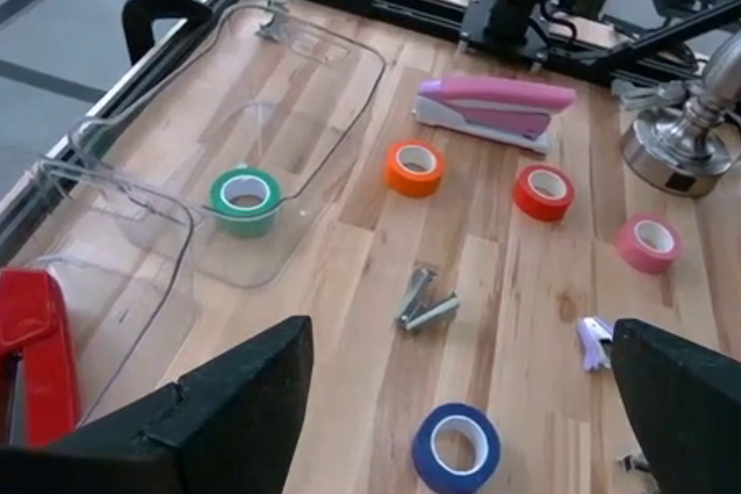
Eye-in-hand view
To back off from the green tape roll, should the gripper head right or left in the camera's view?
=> right
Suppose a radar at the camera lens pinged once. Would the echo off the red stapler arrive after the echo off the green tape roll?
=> no
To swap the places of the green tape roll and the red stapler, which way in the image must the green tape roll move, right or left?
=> left
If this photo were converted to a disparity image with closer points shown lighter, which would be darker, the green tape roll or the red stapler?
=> the green tape roll
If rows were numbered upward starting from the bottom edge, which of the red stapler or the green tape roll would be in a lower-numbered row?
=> the red stapler
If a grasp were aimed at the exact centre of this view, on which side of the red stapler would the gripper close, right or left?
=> right
